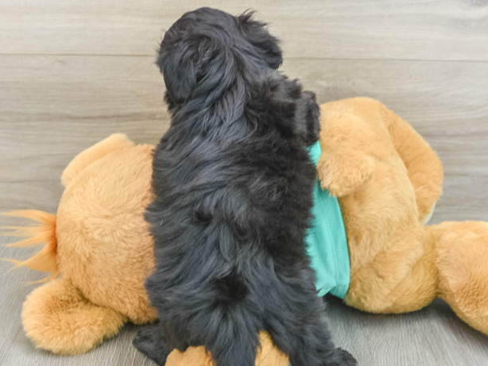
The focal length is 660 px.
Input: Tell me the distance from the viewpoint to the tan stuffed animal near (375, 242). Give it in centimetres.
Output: I'd estimate 54.1 centimetres.
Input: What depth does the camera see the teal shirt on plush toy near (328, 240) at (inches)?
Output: Depth: 20.4 inches.
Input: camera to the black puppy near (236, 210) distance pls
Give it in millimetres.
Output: 460 millimetres from the camera.
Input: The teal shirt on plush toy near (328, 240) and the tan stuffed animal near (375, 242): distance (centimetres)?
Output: Roughly 4.7 centimetres in a straight line.
